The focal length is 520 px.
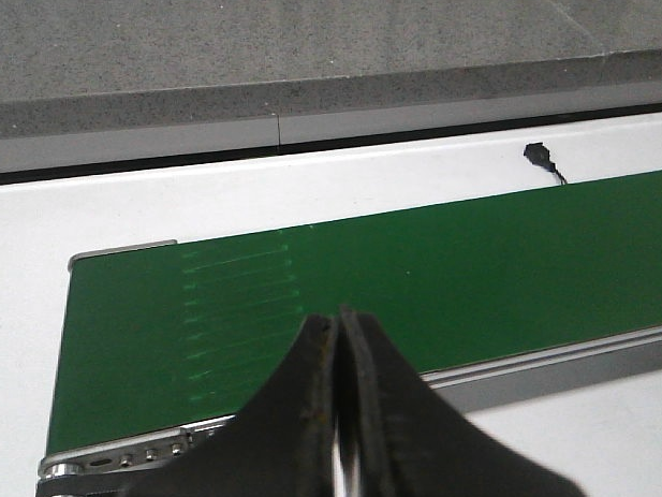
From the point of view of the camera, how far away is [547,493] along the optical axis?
5.8 cm

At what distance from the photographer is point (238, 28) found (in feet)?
1.991

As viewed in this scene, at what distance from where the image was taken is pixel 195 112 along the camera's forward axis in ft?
1.765

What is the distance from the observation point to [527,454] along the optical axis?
0.375 meters

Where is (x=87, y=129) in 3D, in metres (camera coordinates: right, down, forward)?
(-0.246, -0.120, 0.533)

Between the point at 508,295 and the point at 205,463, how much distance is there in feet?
1.150

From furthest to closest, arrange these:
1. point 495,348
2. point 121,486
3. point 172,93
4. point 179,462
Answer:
1. point 172,93
2. point 495,348
3. point 121,486
4. point 179,462

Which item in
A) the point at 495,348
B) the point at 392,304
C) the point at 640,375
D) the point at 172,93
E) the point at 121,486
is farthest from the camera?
the point at 172,93

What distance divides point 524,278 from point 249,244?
8.32 inches

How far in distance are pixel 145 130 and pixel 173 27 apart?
0.143 m

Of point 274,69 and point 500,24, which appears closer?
point 274,69

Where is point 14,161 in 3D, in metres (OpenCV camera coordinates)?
(-0.329, -0.091, 0.551)

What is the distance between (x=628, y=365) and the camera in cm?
40.2

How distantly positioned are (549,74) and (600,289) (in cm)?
30.0

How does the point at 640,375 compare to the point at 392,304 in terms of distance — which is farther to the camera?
the point at 640,375

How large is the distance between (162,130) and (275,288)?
0.863 feet

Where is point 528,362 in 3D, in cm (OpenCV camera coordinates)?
(13.3, 7.6, 35.8)

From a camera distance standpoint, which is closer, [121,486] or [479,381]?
[121,486]

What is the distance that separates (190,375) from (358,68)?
1.186ft

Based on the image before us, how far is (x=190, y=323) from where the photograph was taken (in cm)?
36.6

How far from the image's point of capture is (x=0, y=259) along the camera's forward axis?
0.490 m

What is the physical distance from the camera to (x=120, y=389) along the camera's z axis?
33.3 centimetres

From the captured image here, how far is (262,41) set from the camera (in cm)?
58.5
